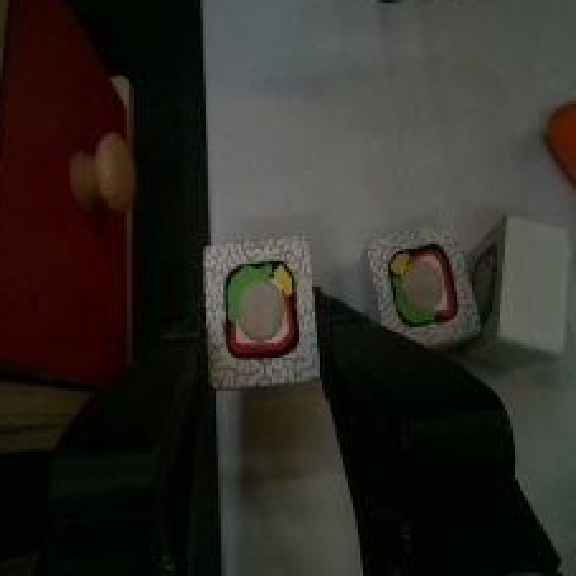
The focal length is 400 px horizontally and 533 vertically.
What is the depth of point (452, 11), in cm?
21.0
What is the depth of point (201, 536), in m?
0.168
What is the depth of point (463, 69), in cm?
20.1
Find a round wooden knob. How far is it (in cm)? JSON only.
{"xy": [107, 178], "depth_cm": 14.3}
